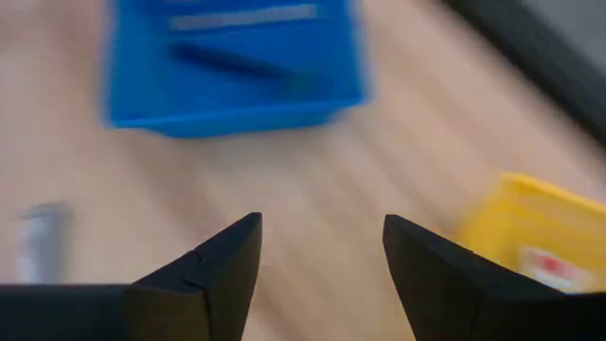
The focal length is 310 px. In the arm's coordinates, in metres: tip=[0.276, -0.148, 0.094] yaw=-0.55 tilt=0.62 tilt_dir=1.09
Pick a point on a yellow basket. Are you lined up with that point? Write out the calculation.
Yellow basket: at (535, 230)
Spot straight below the gripper: (322, 237)
Offset right in the image ≈ 0.134 m
Offset up in the image ≈ 0.004 m
Image right, in the arm's axes = (cos(yaw), sin(yaw)) = (cos(-0.55), sin(-0.55)) = (0.853, -0.523)
Image up, in the arm's axes = (-sin(yaw), cos(yaw)) = (0.523, 0.853)
Move = offset right × image right + offset up × image up = 0.134 × (0.853, -0.523) + 0.004 × (0.523, 0.853) = (0.116, -0.067) m
New position = tip + move = (0.276, -0.148) + (0.116, -0.067) = (0.392, -0.215) m
Distance to move = √(0.116² + (-0.067)²) = 0.134 m
Lined up (within 0.02 m)? 0.134 ≥ 0.02, so no
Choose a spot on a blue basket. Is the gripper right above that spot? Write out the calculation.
Blue basket: at (177, 98)
Spot straight below the gripper: (322, 237)
Offset right in the image ≈ -0.111 m
Offset up in the image ≈ 0.103 m
Image right, in the arm's axes = (cos(yaw), sin(yaw)) = (cos(-0.55), sin(-0.55)) = (0.853, -0.523)
Image up, in the arm's axes = (-sin(yaw), cos(yaw)) = (0.523, 0.853)
Move = offset right × image right + offset up × image up = -0.111 × (0.853, -0.523) + 0.103 × (0.523, 0.853) = (-0.041, 0.146) m
New position = tip + move = (0.276, -0.148) + (-0.041, 0.146) = (0.235, -0.002) m
Distance to move = √((-0.041)² + 0.146²) = 0.152 m
Lined up (within 0.02 m)? 0.152 ≥ 0.02, so no
